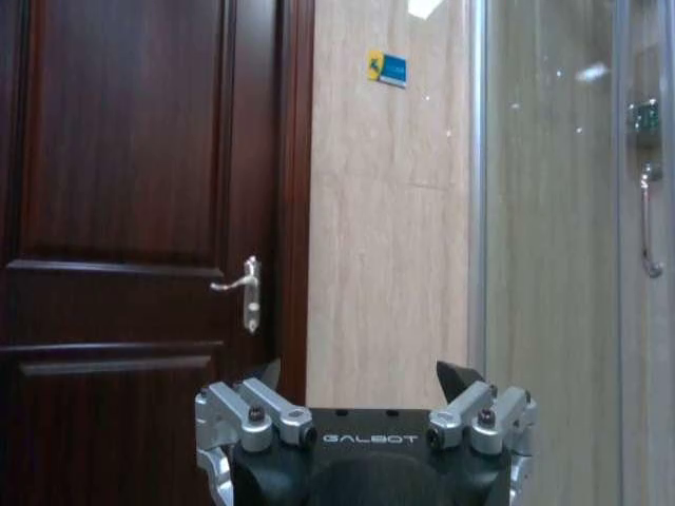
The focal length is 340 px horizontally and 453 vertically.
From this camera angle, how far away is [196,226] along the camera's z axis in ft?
2.81

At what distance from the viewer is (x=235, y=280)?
882mm

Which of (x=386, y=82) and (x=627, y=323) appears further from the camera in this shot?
(x=386, y=82)

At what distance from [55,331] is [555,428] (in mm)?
1131

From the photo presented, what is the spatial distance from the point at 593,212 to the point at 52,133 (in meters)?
1.19

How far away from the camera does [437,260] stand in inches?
38.59

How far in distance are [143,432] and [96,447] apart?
3.76 inches

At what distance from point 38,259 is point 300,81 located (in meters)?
0.66

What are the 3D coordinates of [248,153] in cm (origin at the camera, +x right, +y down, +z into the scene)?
(-24.9, -20.1, 90.5)

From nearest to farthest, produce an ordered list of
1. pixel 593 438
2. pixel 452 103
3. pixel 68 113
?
pixel 593 438 → pixel 68 113 → pixel 452 103

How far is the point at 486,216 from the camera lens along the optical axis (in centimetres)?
100.4

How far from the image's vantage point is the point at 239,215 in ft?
2.93

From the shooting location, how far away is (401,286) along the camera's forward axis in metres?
0.94

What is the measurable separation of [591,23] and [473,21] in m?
0.37

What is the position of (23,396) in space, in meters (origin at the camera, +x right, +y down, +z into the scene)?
(-0.680, 0.228, 0.726)

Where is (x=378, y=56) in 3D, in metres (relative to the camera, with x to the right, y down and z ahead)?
(0.097, -0.411, 0.946)

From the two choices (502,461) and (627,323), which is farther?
(627,323)

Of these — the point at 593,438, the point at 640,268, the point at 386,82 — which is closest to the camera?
the point at 640,268

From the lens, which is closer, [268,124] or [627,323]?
[627,323]

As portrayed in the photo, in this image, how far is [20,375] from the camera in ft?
2.38

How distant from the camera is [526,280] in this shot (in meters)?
0.88

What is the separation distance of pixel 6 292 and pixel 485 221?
117.0 cm

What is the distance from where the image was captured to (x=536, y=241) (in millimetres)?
866
